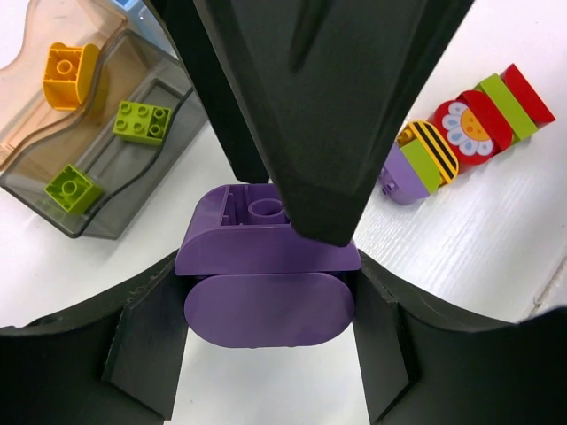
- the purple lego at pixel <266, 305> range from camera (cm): 11.9
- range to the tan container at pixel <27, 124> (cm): 33.6
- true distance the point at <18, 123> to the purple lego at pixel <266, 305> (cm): 35.6
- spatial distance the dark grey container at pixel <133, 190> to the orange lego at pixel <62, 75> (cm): 11.9
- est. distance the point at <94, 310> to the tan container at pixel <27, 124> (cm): 34.7
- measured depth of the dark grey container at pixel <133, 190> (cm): 29.9
